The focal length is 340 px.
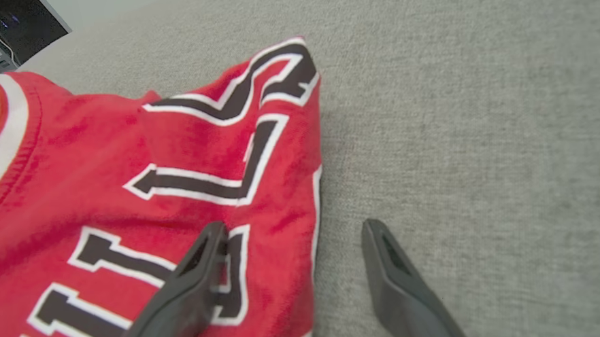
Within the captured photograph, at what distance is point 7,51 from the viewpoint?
1273 millimetres

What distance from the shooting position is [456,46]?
0.132 metres

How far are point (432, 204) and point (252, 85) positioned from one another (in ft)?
0.216

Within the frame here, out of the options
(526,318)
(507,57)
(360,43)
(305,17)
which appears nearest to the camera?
(526,318)

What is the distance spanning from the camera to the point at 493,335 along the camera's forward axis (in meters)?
0.075

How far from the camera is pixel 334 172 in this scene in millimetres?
114

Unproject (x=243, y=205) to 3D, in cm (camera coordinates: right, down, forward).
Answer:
(-1.6, 1.0, 9.1)

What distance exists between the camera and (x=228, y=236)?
3.68 inches

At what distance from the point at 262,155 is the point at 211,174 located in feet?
0.066

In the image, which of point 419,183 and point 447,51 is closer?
point 419,183

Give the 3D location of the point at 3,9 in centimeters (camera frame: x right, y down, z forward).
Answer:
(-117.2, -63.2, 125.3)

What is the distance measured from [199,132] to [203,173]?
0.045 ft

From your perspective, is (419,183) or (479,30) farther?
(479,30)

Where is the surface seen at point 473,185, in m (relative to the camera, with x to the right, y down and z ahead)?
(0.048, 0.005, 0.095)

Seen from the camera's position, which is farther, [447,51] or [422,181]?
[447,51]

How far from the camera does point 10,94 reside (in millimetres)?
145

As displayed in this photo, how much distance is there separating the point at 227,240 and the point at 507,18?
0.440ft

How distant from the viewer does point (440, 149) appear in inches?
4.17

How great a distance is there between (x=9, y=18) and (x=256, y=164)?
69.25 inches

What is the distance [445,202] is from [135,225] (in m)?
0.090

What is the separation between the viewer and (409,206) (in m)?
0.098

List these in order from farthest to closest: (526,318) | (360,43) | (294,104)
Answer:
1. (360,43)
2. (294,104)
3. (526,318)

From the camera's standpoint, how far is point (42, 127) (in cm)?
13.3
